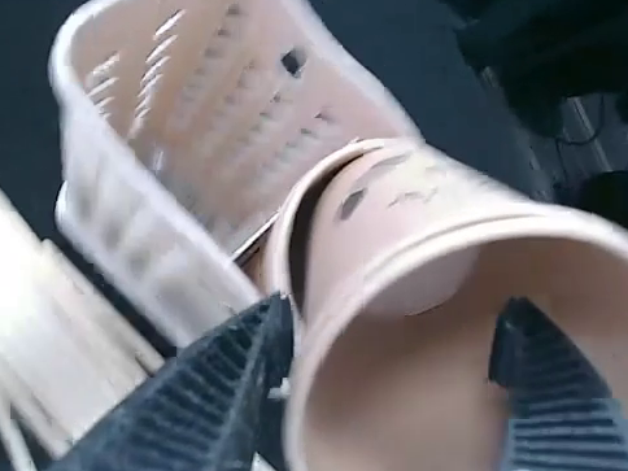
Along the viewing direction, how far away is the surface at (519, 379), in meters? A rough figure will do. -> About 0.10 m.
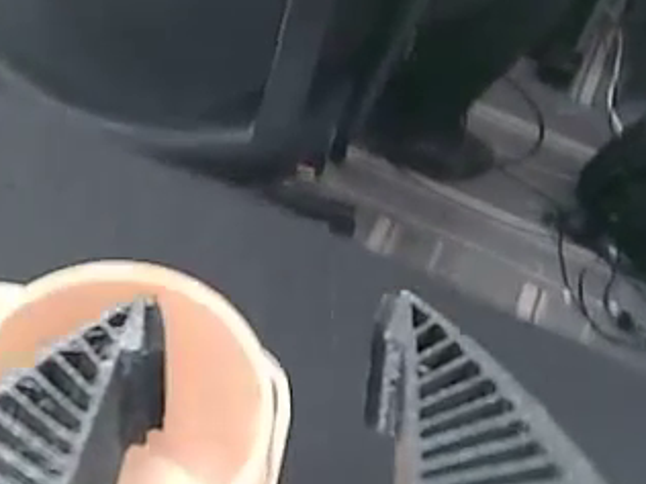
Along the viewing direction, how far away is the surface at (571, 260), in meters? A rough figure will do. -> About 1.20 m.
